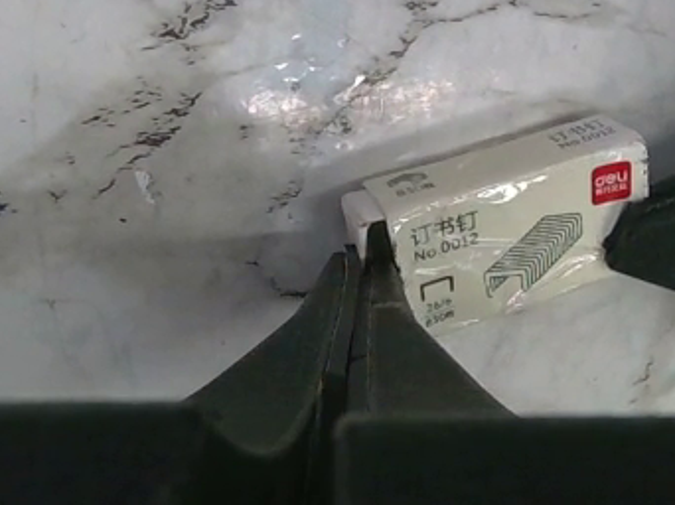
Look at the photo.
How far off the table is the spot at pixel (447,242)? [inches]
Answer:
around 0.6 inches
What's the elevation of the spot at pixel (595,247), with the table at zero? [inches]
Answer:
around 0.7 inches
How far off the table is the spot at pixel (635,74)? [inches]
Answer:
around 0.0 inches
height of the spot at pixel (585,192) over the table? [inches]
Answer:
around 0.7 inches
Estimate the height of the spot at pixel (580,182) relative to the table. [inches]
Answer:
around 0.7 inches
